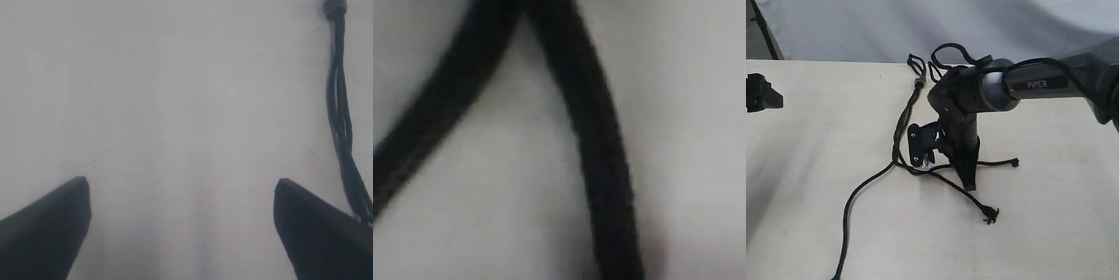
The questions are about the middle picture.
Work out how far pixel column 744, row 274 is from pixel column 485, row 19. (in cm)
roughly 6.0 centimeters
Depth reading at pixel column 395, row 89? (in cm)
Depth: 8.9 centimeters.
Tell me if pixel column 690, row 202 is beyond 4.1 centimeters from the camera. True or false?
true
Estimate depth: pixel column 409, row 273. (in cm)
Close to 10.2 centimeters.
